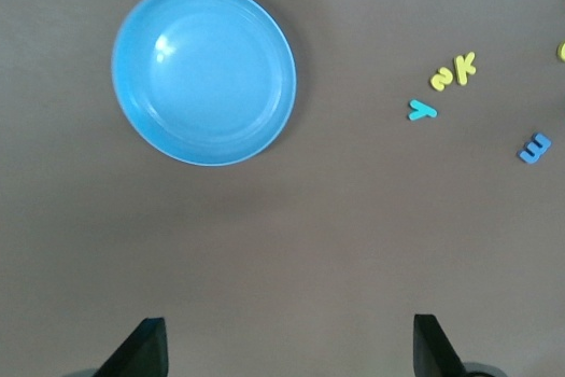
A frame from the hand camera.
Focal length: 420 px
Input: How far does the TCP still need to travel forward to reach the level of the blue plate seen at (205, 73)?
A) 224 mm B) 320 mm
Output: B
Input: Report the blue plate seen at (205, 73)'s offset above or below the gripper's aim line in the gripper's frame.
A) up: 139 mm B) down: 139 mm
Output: A
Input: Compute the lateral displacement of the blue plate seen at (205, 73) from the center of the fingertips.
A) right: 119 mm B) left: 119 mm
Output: B
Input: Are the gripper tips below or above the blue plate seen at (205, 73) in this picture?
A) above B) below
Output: B
